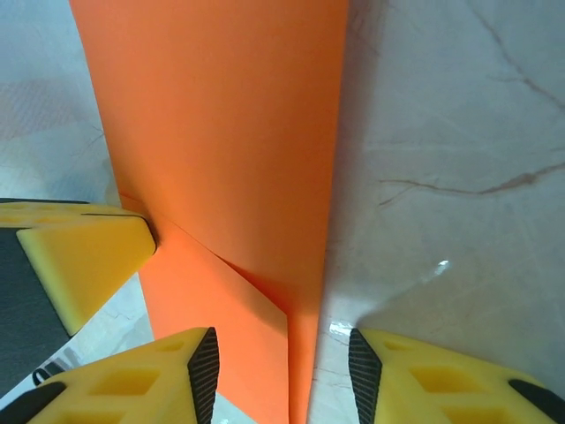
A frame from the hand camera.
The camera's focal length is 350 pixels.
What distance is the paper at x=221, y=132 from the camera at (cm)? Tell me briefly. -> The camera is 8.9 centimeters from the paper at x=221, y=132.
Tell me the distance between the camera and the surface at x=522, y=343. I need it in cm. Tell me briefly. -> The camera is 6.6 centimeters from the surface at x=522, y=343.
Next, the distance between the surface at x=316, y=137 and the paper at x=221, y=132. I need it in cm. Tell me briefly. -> Just about 2.8 centimeters.
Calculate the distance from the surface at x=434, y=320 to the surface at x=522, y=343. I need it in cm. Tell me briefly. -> Straight line: 1.6 centimeters.
